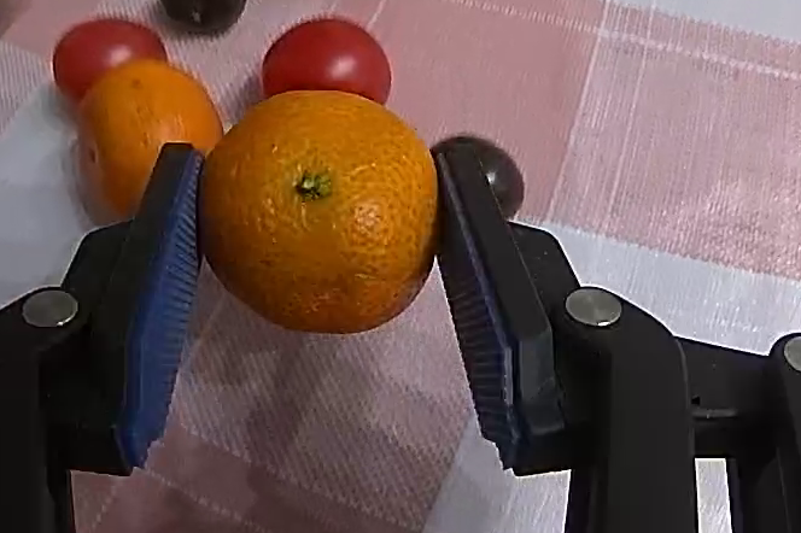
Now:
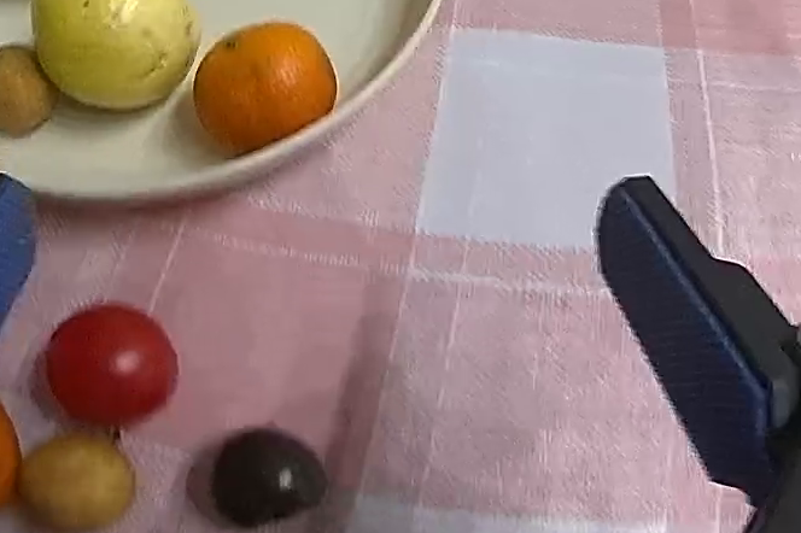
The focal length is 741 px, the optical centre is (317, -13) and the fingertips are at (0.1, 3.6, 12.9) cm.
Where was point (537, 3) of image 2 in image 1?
out of view
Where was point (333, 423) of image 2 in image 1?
[531, 146]
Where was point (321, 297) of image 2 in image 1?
[521, 42]
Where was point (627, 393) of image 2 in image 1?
[790, 158]
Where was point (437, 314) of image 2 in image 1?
[624, 68]
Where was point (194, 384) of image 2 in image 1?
[401, 104]
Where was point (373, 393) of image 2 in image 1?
[566, 126]
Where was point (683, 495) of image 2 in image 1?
out of view
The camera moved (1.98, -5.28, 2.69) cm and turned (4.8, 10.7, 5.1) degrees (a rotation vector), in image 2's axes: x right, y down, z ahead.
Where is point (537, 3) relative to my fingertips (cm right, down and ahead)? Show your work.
Same point in image 1: out of view, so can't triangulate
Estimated depth ≈ 27.0 cm
Right of the camera ≈ 8.3 cm
Down from the camera ≈ 0.6 cm
From the fingertips = (right, down, depth) − fingertips = (8.3, 0.6, 27.0) − (0.1, 3.6, 12.9) = (8.2, -3.0, 14.1) cm
Between the fingers? no
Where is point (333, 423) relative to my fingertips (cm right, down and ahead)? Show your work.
Same point in image 1: (531, 146)
Lens distortion: too large to triangulate
Estimated depth ≈ 15.6 cm
Right of the camera ≈ 0.4 cm
Down from the camera ≈ 10.5 cm
From the fingertips = (right, down, depth) − fingertips = (0.4, 10.5, 15.6) − (0.1, 3.6, 12.9) = (0.3, 6.9, 2.7) cm
Between the fingers? no
